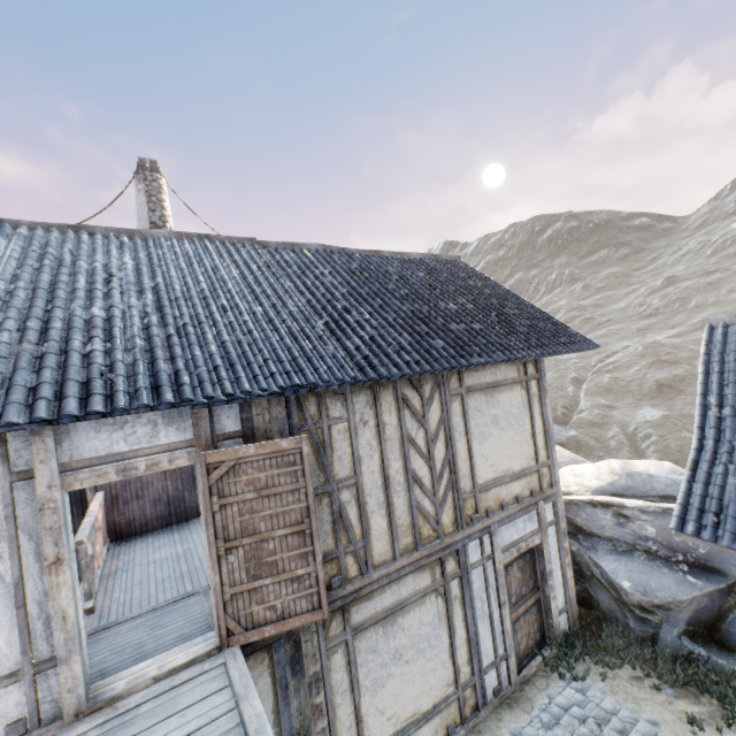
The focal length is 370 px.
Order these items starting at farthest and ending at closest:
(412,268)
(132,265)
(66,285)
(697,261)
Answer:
(697,261) > (412,268) > (132,265) > (66,285)

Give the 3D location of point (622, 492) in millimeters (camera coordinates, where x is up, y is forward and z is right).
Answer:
(-3017, 8898, 6159)

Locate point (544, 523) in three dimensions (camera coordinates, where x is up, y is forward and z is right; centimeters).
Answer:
(-307, 725, 348)

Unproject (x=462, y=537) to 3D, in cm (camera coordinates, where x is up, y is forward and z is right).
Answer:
(-283, 614, 158)

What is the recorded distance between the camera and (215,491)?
13.6 feet

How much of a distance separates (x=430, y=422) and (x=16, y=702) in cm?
542

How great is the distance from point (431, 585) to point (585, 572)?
488cm

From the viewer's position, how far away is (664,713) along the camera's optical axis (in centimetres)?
579

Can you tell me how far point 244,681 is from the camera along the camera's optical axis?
3.61 metres

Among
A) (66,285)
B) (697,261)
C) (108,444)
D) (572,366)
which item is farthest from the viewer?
(697,261)

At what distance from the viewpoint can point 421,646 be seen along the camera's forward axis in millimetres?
5605

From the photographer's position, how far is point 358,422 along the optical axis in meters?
5.32

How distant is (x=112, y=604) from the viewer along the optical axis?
5523mm

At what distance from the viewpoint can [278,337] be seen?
4957mm

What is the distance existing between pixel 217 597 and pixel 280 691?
151 cm

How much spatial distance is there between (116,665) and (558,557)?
7534 mm

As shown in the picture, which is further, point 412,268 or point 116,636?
point 412,268

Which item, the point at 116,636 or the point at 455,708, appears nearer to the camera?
the point at 116,636

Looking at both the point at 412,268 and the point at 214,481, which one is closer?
the point at 214,481

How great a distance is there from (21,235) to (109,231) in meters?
1.17

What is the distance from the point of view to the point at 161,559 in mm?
6840

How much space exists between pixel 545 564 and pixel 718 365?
4.64 metres

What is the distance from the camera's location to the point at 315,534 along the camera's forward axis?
14.5 ft
